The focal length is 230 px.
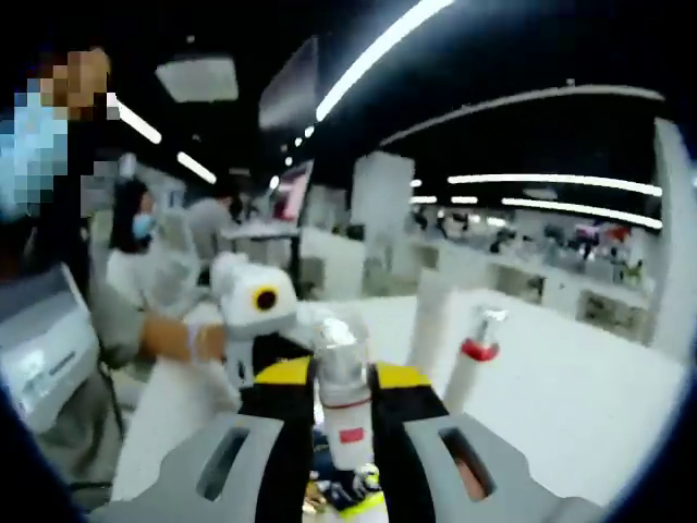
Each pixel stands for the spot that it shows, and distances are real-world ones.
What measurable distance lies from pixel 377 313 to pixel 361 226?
4077mm

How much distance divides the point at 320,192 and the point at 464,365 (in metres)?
5.237

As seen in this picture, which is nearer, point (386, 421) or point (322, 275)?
point (386, 421)

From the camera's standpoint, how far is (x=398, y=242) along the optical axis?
3800 millimetres

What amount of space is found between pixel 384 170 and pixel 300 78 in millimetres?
4179

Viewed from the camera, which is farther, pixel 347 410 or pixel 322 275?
pixel 322 275

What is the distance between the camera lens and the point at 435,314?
0.848 feet

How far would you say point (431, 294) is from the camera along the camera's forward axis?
0.867ft

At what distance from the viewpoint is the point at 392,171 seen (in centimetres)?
449.4

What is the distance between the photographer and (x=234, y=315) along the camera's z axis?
0.662ft

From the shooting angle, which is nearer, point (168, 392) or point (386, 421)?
point (386, 421)

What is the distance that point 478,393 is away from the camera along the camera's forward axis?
0.281 m

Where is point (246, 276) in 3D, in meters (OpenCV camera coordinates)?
(-0.097, 0.013, 0.211)

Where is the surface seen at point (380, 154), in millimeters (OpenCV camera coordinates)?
(724, -2255, 4408)

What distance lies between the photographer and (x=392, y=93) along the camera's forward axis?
2601mm

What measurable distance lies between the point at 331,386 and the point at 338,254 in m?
2.167

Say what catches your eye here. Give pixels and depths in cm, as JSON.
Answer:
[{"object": "bottle", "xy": [342, 354], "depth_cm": 10.4}]

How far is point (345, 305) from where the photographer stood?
662mm
